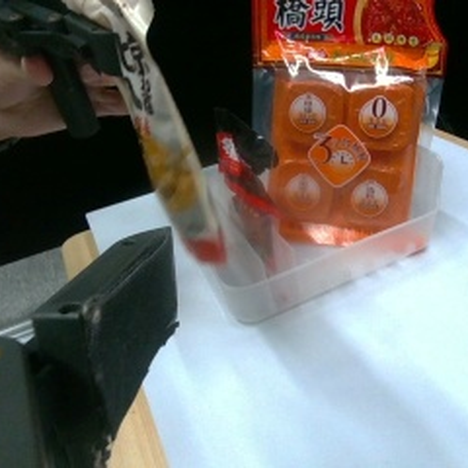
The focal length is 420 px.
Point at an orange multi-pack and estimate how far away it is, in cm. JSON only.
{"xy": [348, 63], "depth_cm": 39.8}
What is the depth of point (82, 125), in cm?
31.5
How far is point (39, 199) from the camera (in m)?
1.134
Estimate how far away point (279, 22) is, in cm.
40.6
